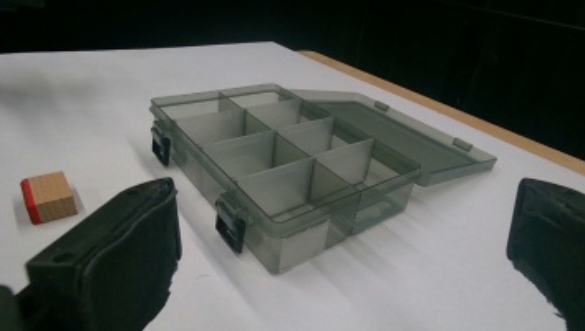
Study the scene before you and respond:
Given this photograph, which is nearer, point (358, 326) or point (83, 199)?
point (358, 326)

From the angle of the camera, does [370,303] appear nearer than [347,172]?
Yes

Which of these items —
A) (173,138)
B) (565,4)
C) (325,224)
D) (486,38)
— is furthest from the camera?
(486,38)

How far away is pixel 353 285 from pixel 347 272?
0.010 metres

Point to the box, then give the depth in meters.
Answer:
[280,167], 0.237 meters

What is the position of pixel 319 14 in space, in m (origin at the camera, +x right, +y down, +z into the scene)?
(0.093, -0.522, 1.239)

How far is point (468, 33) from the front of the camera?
137.4cm

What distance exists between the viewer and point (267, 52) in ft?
2.173

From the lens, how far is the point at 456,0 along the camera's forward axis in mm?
1257

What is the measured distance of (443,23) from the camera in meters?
1.383

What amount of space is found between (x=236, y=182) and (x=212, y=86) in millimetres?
291

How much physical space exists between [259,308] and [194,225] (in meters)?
0.079

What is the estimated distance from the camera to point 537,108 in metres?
1.350

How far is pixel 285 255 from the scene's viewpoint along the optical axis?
0.671 ft

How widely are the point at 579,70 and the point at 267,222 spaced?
4.994 feet

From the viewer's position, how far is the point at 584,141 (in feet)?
4.304

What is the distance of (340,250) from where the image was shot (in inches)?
9.20

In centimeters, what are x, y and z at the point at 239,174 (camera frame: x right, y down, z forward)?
(-4.1, 0.7, 28.3)
